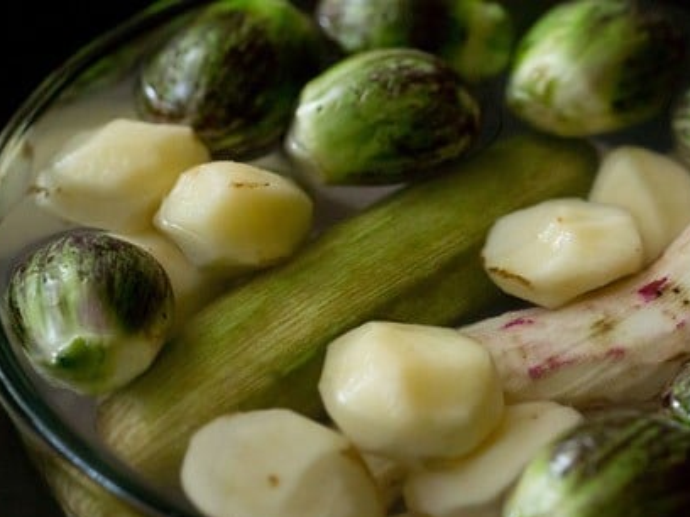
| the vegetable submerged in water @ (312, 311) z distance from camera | 55.0 centimetres. |
